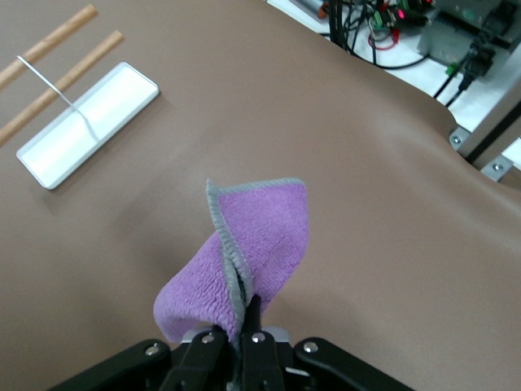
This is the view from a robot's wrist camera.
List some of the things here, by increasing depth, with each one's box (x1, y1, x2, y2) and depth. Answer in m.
1. wooden stick: [0, 31, 124, 147], 0.424 m
2. wooden stick: [0, 5, 98, 90], 0.439 m
3. white rectangular tray: [16, 63, 159, 189], 0.521 m

